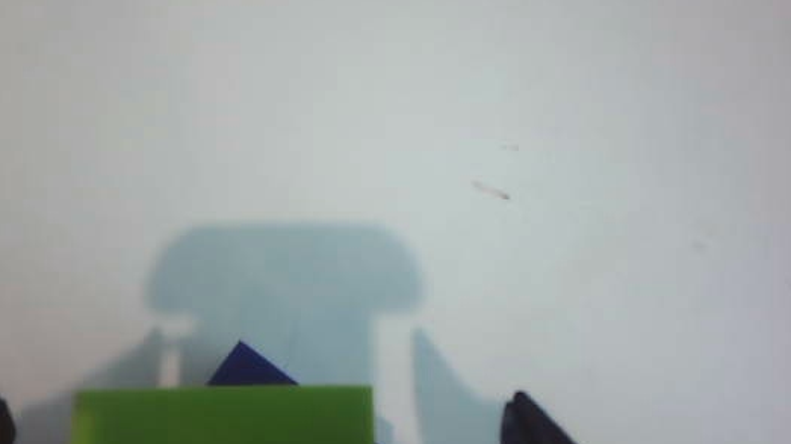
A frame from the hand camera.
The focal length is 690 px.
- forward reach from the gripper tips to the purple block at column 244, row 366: 52 millimeters
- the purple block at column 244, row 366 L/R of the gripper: Left
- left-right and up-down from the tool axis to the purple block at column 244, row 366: Left: 11 millimeters; down: 50 millimeters
